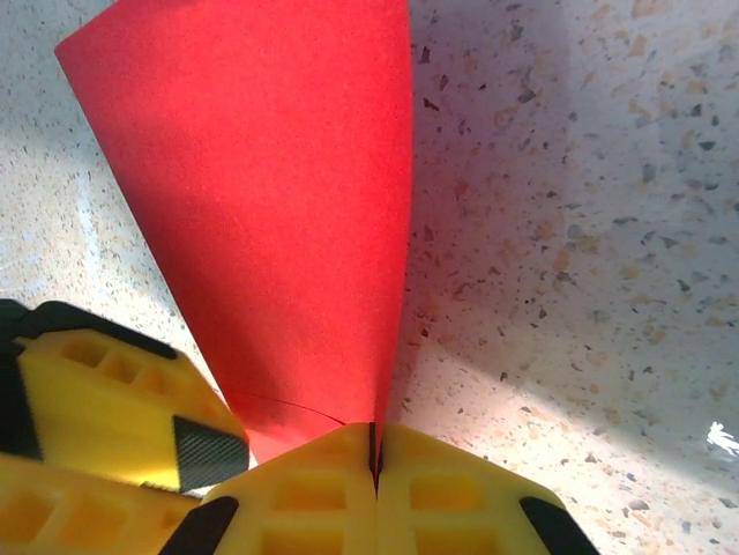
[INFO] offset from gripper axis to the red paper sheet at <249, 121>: 3 centimeters to the left, then 6 centimeters up
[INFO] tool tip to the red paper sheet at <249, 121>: 8 centimeters
